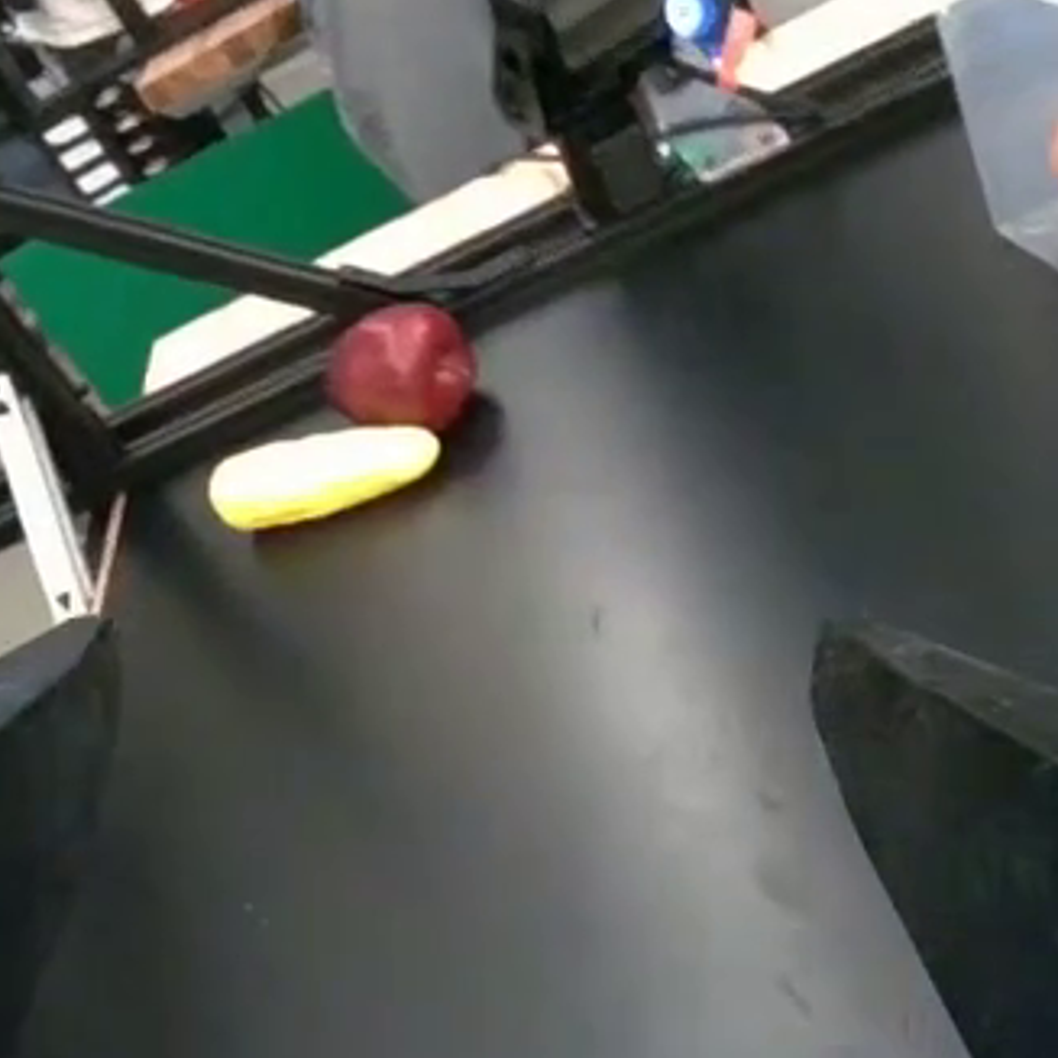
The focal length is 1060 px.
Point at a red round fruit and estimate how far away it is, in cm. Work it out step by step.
Pixel: (402, 370)
Edges: (332, 358), (477, 371)
Size in pixels = sqrt((477 - 332)**2 + (371 - 358)**2) = 146 px
True size ~ 7.3 cm
Distance from the camera = focal length * true size / size in pixels = 1060 * 7.3 / 146 = 53.0 cm
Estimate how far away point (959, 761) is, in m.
0.084
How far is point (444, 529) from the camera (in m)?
0.495
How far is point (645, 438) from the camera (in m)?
0.473
